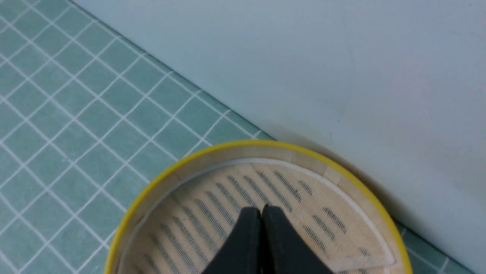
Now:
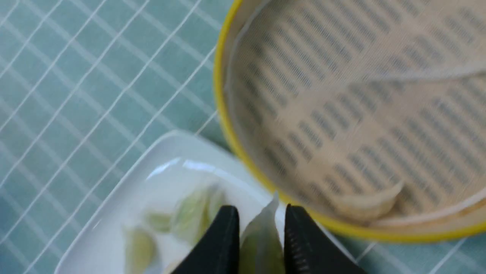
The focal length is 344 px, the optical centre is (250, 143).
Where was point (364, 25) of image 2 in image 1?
hidden
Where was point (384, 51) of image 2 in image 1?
hidden
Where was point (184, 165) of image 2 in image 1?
out of view
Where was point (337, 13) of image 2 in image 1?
[223, 211]
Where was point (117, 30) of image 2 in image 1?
[17, 207]
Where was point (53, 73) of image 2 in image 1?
out of view
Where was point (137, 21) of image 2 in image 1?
[39, 199]
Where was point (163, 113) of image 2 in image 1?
out of view
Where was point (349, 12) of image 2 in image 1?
[233, 210]
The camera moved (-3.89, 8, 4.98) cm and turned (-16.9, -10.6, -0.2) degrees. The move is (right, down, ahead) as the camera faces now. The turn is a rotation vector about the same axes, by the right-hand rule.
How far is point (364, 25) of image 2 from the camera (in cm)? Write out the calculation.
Match in image 1: hidden, so can't triangulate
Depth ≈ 30.3 cm
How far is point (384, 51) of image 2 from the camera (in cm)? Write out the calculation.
Match in image 1: hidden, so can't triangulate
Depth ≈ 29.7 cm
